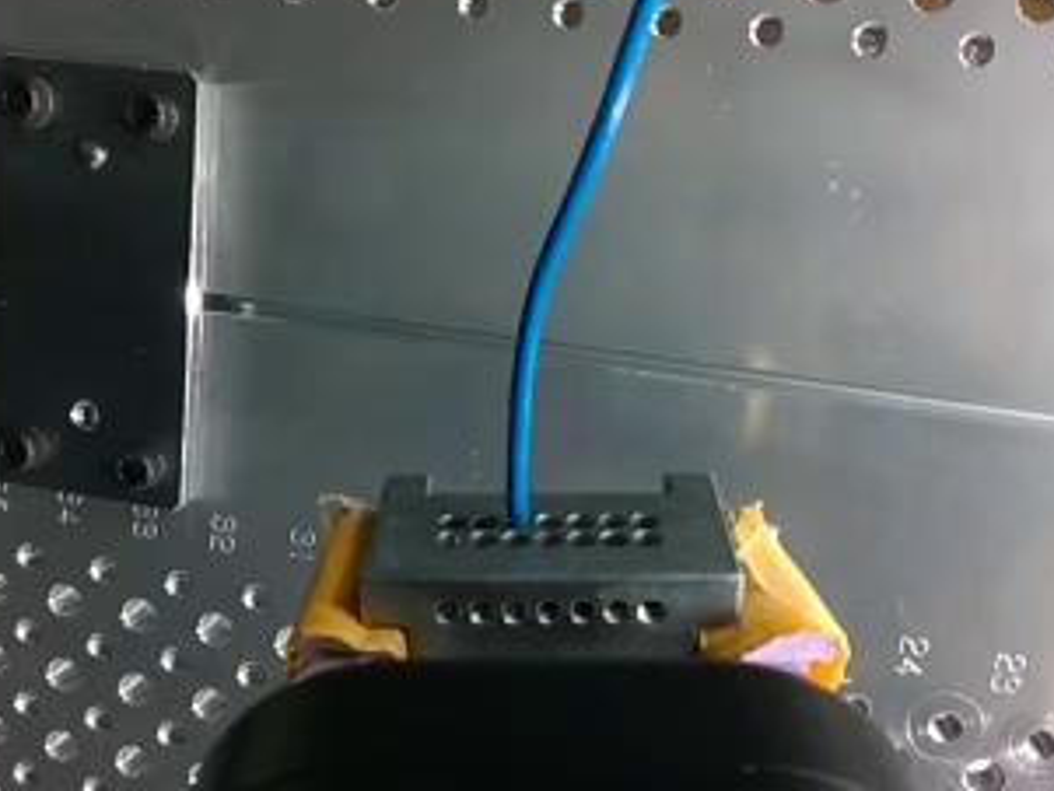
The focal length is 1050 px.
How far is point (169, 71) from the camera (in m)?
0.231
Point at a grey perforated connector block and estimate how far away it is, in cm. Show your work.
Position in the image: (604, 582)
Opposite edges: (365, 567), (737, 567)
Apparent span = 737 - 365 = 372 px
Actual span: about 4.0 cm
Distance from the camera = focal length * actual span / apparent span = 1050 * 4.0 / 372 = 11.3 cm
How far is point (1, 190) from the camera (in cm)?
24.3
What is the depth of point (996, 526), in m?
0.221
